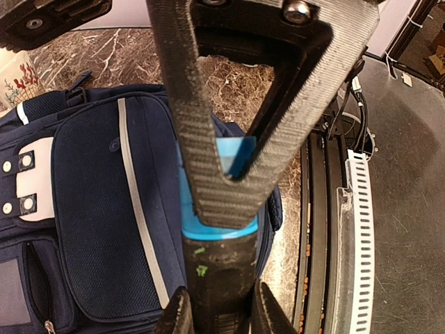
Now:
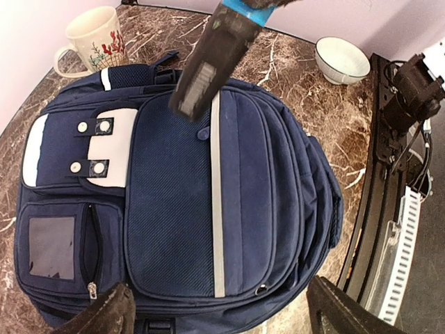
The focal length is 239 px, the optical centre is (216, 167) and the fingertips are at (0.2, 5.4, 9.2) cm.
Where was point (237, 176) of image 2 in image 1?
[153, 179]
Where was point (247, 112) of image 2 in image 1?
[153, 113]
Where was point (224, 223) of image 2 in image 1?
[151, 230]
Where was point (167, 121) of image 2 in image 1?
[81, 141]
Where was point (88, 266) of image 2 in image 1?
[40, 305]
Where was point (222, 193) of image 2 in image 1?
[142, 200]
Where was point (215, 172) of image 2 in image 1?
[131, 182]
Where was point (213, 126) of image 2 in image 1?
[122, 136]
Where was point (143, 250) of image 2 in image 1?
[83, 277]
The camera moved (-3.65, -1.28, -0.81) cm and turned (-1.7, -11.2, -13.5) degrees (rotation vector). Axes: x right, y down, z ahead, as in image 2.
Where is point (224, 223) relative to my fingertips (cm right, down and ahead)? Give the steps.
Same point in image 1: (151, 230)
Lens distortion: too large to triangulate
Depth ≈ 22.2 cm
Right of the camera = (x - centre x) × depth / focal length = (224 - 216) × 22.2 / 239 = 0.7 cm
Down from the camera = (y - centre y) × depth / focal length = (223 - 167) × 22.2 / 239 = 5.2 cm
From the fingertips = (right, down, depth) - fingertips = (0.7, 5.2, 22.2) - (0.2, 5.4, 9.2) = (0.5, -0.2, 13.0) cm
Would closing now pinch that exact spot? no
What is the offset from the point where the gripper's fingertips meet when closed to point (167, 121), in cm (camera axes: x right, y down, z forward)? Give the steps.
Same point in image 1: (81, 141)
Lens distortion: too large to triangulate
Depth ≈ 27.4 cm
Right of the camera ≈ -5.7 cm
Down from the camera ≈ -5.4 cm
From the fingertips = (right, down, depth) - fingertips = (-5.7, -5.4, 27.4) - (0.2, 5.4, 9.2) = (-5.9, -10.8, 18.2) cm
Would closing now pinch that exact spot? no
